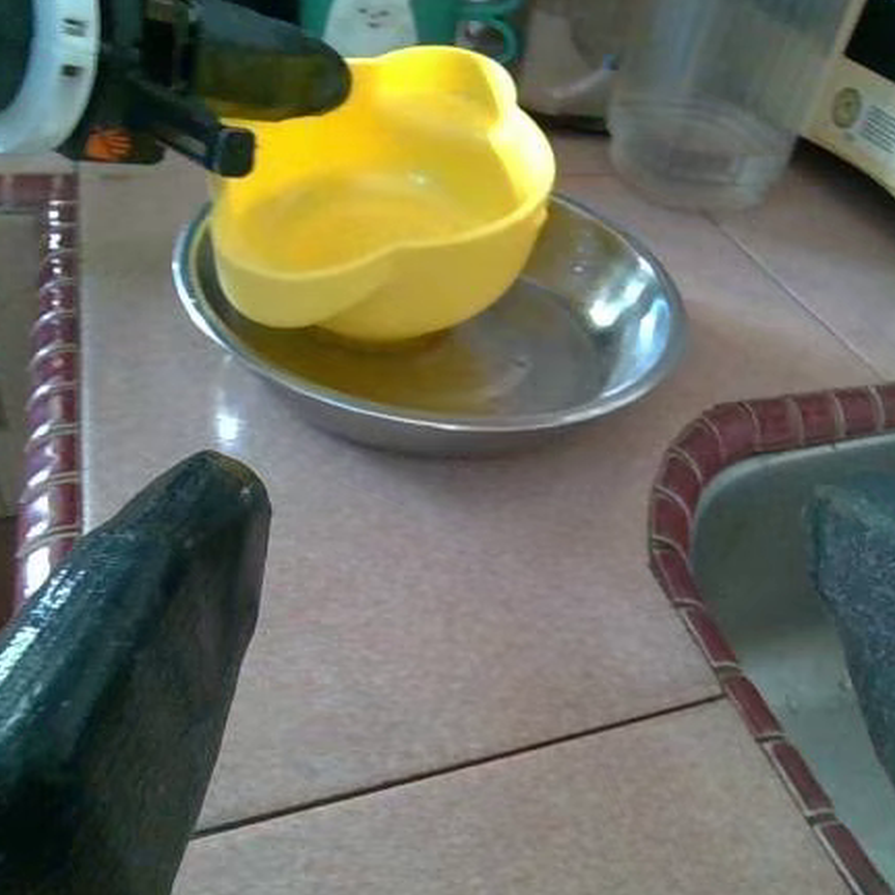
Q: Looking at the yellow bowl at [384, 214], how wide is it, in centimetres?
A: approximately 10.7 centimetres
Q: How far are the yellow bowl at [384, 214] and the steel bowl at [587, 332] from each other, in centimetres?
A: approximately 8.7 centimetres
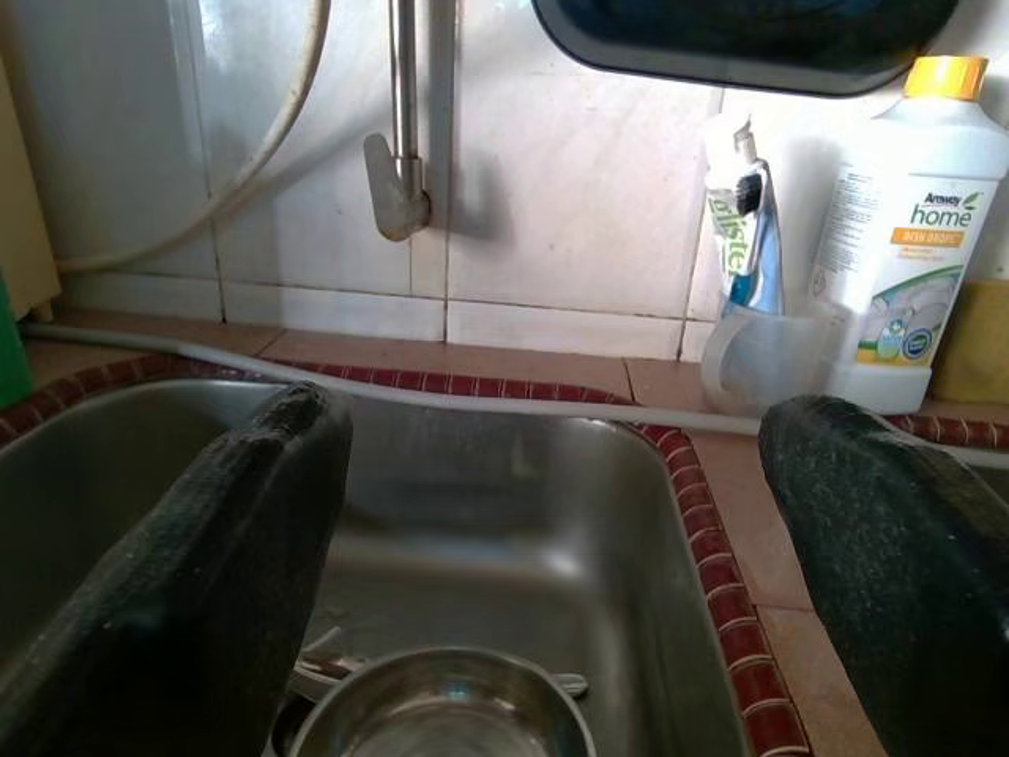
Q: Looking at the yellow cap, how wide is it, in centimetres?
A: approximately 2.3 centimetres
